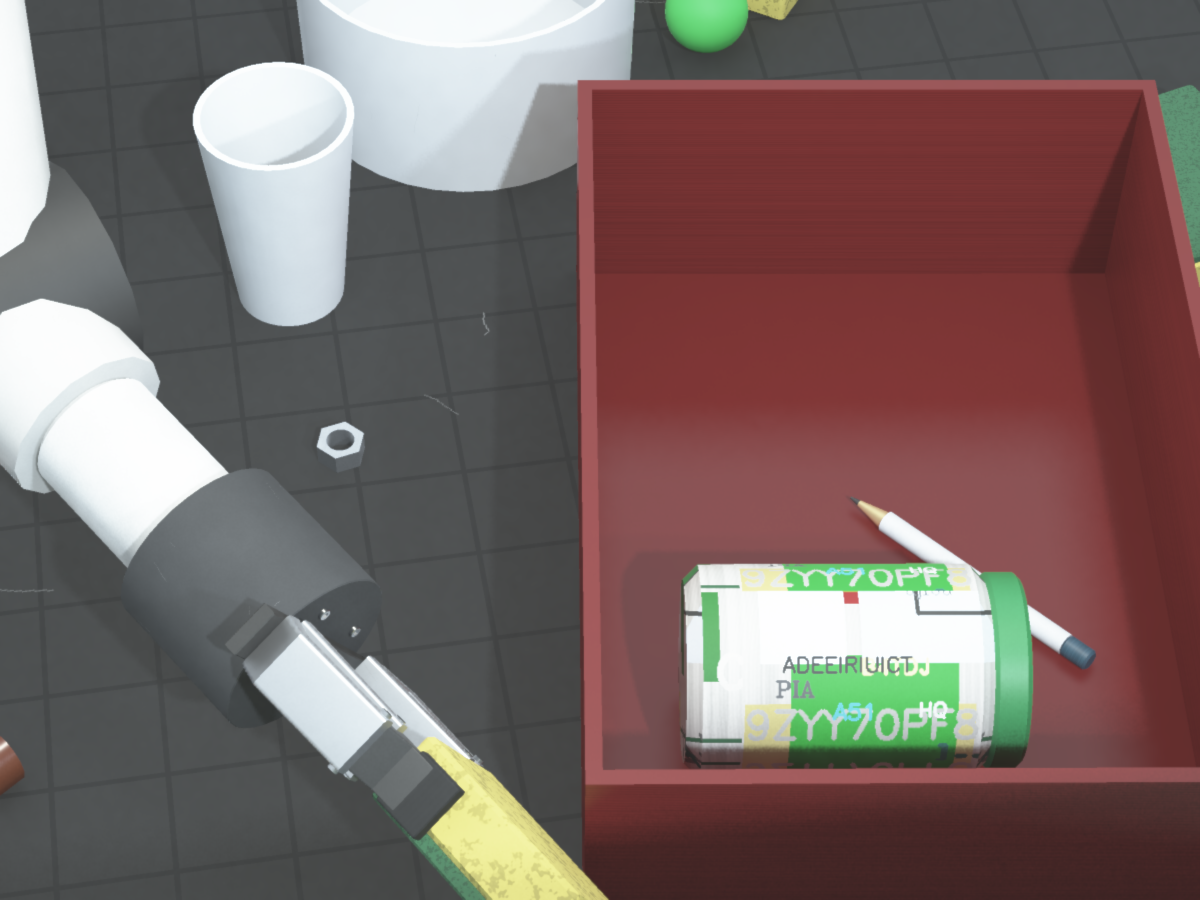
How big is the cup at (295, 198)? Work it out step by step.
Physical size ≈ 12.3 cm
Endpoints: (259, 64), (326, 314)
Size in pixels = √((326 - 259)² + (314 - 64)²) = 259 px
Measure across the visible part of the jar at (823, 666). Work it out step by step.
Physical size ≈ 13.8 cm
Endpoints: (679, 666), (1032, 666)
Size in pixels = 1032 - 679 = 353 px
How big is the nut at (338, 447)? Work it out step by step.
Physical size ≈ 2.1 cm
Endpoints: (317, 449), (364, 445)
Size in pixels = √((364 - 317)² + (449 - 445)²) = 47 px
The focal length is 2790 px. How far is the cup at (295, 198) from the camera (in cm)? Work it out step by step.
Distance from the camera = focal length · physical size / size in pixels = 2790 · 12.3 / 259 = 132.5 cm
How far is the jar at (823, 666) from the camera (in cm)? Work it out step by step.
Distance from the camera = focal length · physical size / size in pixels = 2790 · 13.8 / 353 = 109.1 cm
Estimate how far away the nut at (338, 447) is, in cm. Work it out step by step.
Distance from the camera = focal length · physical size / size in pixels = 2790 · 2.1 / 47 = 124.7 cm
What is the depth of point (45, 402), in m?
1.06
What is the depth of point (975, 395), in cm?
128.7
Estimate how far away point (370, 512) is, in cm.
124.0
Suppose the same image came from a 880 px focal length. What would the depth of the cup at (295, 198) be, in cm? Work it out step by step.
Distance from the camera = focal length · physical size / size in pixels = 880 · 12.3 / 259 = 41.8 cm
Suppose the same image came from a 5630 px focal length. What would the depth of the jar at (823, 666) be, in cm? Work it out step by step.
Distance from the camera = focal length · physical size / size in pixels = 5630 · 13.8 / 353 = 220.1 cm
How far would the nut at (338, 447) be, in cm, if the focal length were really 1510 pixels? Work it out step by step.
Distance from the camera = focal length · physical size / size in pixels = 1510 · 2.1 / 47 = 67.5 cm
